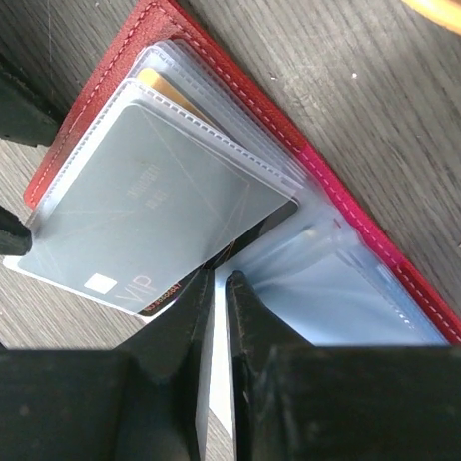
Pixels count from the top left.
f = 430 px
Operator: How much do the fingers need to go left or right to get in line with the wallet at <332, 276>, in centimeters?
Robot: right by 3.4
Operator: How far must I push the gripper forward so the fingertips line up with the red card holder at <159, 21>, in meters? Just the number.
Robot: 0.038
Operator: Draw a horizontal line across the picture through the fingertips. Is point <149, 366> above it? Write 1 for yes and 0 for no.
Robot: 0
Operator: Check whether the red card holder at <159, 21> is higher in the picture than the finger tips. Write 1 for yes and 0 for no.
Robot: 1
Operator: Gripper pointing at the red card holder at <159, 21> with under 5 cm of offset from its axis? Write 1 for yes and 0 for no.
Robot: 0
